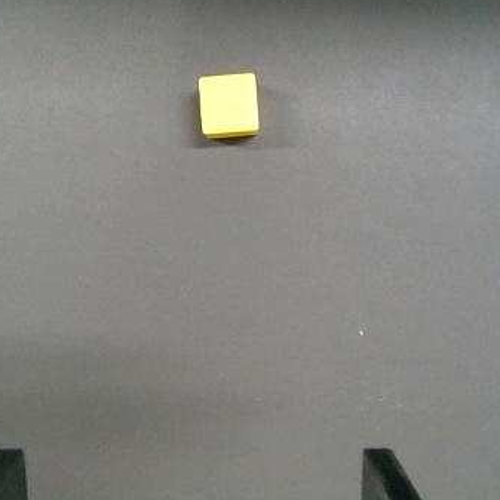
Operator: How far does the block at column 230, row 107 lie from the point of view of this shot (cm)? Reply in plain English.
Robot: In camera coordinates, the block at column 230, row 107 has a depth of 50 cm.
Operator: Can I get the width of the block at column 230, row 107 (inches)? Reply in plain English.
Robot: The estimated width of the block at column 230, row 107 is 2 in.
